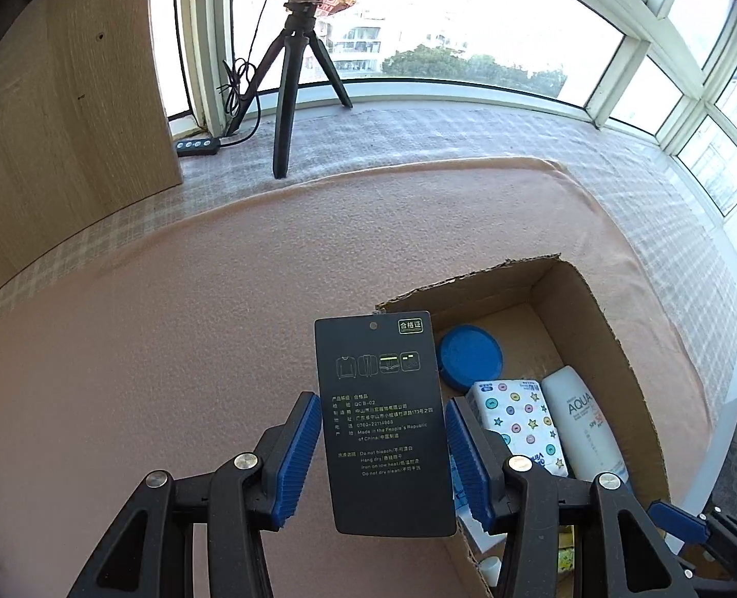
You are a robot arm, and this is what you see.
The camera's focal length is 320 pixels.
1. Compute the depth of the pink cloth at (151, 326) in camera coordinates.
around 8.6 in
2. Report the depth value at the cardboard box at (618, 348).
around 7.3 in
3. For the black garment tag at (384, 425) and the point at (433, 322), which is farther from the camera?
the point at (433, 322)
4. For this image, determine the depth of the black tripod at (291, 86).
around 10.5 in
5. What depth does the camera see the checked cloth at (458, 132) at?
around 16.5 in
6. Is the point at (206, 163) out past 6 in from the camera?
yes
